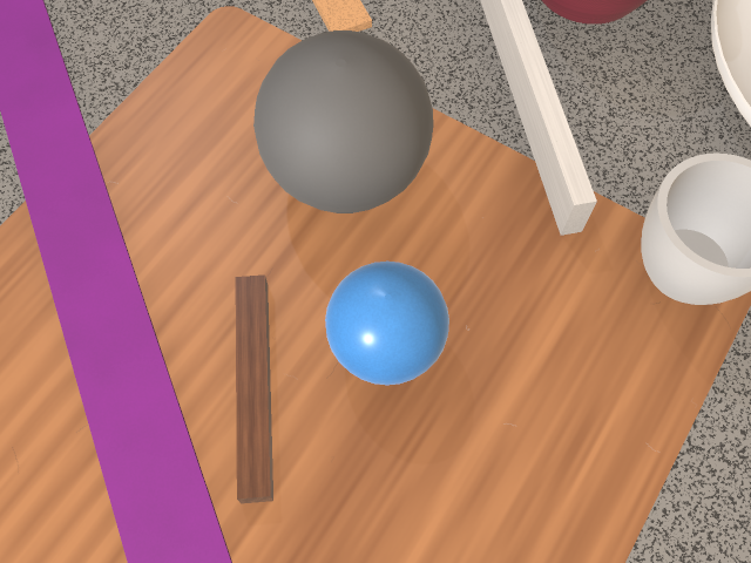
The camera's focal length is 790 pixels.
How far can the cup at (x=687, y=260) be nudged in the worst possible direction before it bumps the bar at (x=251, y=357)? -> Approximately 14.0 centimetres
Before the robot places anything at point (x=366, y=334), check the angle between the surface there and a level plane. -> Approximately 38 degrees
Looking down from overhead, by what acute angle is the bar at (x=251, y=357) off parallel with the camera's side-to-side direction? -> Approximately 85 degrees
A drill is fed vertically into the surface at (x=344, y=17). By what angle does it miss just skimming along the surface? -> Approximately 90 degrees
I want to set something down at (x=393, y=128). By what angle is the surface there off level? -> Approximately 50 degrees
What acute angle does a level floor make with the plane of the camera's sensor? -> Approximately 26 degrees
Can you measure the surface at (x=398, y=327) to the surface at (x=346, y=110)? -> Approximately 7.4 centimetres
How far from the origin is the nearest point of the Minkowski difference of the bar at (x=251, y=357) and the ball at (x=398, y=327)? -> Approximately 2.4 centimetres
